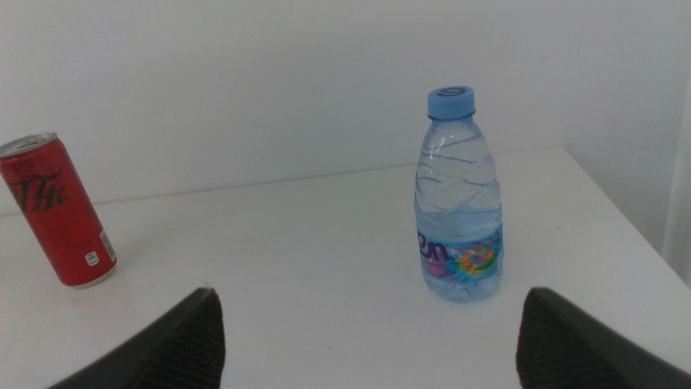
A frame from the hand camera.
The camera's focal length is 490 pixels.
Which is nearer the fingertip pads, the bottle or the red can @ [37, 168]?
The bottle
